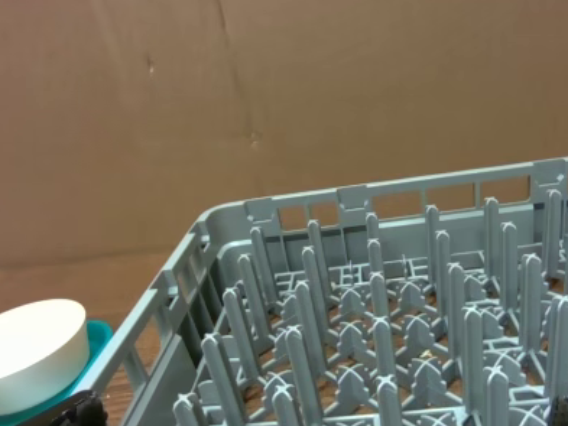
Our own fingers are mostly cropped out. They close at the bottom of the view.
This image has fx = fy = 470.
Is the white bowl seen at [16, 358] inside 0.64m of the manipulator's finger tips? yep
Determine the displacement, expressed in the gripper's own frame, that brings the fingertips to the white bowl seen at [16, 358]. 0.256m left, 0.170m down, 0.233m forward
